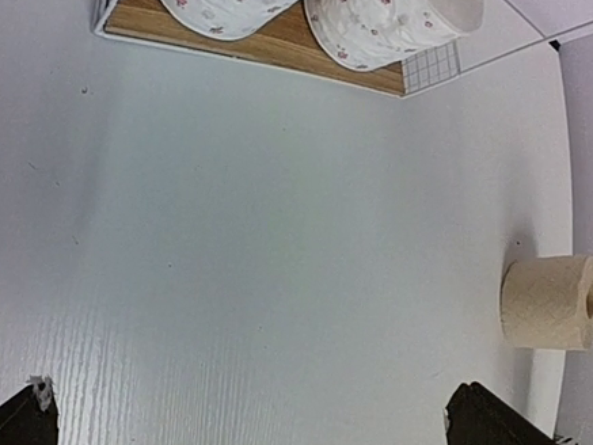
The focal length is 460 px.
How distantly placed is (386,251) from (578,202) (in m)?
0.537

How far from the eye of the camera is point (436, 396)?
45.7 centimetres

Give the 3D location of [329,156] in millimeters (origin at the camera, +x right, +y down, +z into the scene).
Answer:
(28, -55, 389)

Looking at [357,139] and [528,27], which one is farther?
[528,27]

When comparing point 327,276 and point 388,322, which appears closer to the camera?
point 327,276

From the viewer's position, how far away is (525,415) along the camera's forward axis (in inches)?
23.07

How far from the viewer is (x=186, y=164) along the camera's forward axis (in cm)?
31.3

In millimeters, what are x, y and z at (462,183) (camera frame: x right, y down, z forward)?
(189, -41, 503)

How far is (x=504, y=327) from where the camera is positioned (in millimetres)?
539

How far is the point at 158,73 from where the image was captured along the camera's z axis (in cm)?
30.3

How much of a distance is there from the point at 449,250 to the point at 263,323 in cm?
23.9

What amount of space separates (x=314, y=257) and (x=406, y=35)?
0.188 metres

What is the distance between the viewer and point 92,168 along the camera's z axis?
0.274 meters

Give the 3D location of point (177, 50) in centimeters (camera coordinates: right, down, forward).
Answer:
(-8.6, -12.5, 31.2)

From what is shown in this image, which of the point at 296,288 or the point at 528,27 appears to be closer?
the point at 296,288

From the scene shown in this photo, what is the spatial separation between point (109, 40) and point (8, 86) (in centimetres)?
7.8

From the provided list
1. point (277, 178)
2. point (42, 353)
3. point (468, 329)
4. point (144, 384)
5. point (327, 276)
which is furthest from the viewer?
point (468, 329)

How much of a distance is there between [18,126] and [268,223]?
0.191 meters

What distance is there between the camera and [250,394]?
330mm

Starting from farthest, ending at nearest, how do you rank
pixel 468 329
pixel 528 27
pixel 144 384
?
1. pixel 528 27
2. pixel 468 329
3. pixel 144 384

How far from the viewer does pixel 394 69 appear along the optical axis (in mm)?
431

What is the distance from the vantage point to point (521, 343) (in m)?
0.533

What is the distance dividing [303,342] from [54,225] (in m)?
0.207
